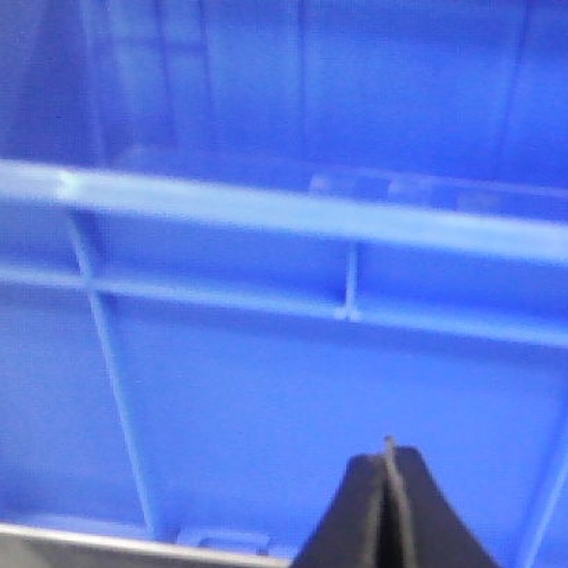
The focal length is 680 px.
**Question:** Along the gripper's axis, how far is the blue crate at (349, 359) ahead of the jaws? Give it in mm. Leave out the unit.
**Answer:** 77

